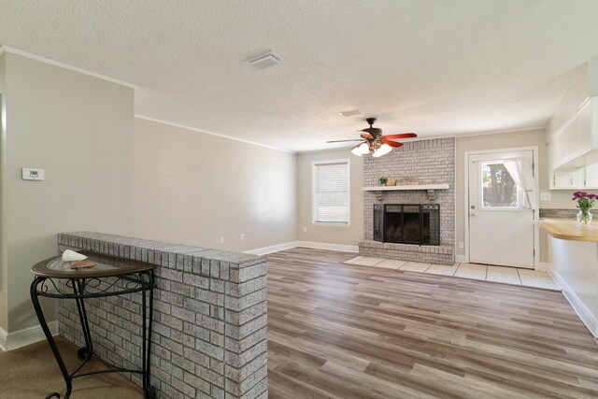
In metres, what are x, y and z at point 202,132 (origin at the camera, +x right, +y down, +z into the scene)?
(-1.71, -1.19, 5.25)

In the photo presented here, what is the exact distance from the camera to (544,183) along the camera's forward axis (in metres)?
5.02

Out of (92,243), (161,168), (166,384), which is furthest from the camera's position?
(161,168)

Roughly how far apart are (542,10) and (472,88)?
1379 mm

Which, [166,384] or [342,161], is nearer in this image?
[166,384]

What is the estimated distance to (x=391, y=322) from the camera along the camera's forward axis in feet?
9.70

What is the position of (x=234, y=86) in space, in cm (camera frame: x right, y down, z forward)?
(-69, -122, 321)

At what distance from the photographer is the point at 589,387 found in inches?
76.5

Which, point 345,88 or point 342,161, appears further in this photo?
point 342,161

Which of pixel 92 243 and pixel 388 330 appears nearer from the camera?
pixel 92 243

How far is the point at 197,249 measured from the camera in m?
1.80

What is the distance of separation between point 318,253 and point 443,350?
437 cm

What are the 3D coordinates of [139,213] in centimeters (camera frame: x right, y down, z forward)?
(-231, 20, 432)

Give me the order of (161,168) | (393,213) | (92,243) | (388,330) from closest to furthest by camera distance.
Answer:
1. (92,243)
2. (388,330)
3. (161,168)
4. (393,213)

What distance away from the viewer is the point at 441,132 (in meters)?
5.48

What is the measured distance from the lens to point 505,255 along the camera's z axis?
17.5 feet

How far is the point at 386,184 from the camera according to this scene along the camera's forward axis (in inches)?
252

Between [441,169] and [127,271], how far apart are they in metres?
5.82

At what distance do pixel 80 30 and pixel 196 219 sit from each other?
3.37 metres

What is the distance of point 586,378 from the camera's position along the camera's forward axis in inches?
80.0

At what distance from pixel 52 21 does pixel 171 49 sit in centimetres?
76

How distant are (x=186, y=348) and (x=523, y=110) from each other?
491 centimetres

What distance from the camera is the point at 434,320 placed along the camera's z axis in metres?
3.00
